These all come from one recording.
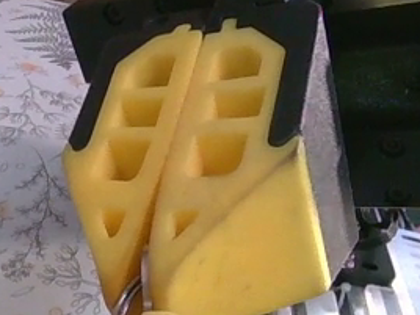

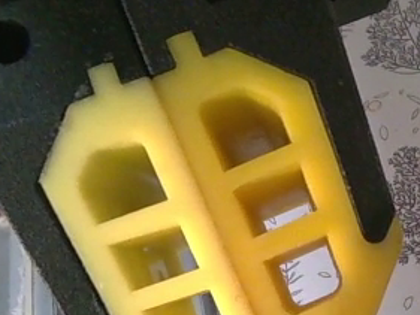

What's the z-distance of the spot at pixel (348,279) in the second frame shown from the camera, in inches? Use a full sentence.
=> Looking through the camera, the spot at pixel (348,279) in the second frame shown is about 3.3 inches away.
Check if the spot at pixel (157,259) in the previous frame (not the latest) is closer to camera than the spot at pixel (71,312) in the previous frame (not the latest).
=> yes
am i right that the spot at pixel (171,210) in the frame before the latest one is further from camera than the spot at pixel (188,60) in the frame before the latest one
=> no
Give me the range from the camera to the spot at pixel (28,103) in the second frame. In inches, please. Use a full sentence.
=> Measured from the camera, the spot at pixel (28,103) in the second frame is 3.3 inches away.
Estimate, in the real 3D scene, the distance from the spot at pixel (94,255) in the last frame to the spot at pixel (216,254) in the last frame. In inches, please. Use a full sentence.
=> The straight-line distance between the spot at pixel (94,255) in the last frame and the spot at pixel (216,254) in the last frame is 0.7 inches.
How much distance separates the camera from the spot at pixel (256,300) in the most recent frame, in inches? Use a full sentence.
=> The estimated depth of the spot at pixel (256,300) in the most recent frame from the camera is 3.3 inches.
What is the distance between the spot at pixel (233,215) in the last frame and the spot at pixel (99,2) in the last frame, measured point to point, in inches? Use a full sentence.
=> Going straight from the spot at pixel (233,215) in the last frame to the spot at pixel (99,2) in the last frame covers 1.3 inches.
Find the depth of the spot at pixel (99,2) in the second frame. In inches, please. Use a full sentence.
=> The spot at pixel (99,2) in the second frame sits 3.3 inches from the camera.
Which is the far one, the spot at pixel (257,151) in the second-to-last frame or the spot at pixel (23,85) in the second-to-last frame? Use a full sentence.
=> Out of the spot at pixel (257,151) in the second-to-last frame and the spot at pixel (23,85) in the second-to-last frame, the one further from the camera is the spot at pixel (23,85) in the second-to-last frame.
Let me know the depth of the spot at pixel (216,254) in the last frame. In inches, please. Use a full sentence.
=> The distance from the camera to the spot at pixel (216,254) in the last frame comes out to 3.3 inches.
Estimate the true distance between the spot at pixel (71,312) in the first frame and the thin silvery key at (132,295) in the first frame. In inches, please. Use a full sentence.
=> The straight-line distance between the spot at pixel (71,312) in the first frame and the thin silvery key at (132,295) in the first frame is 9.3 inches.
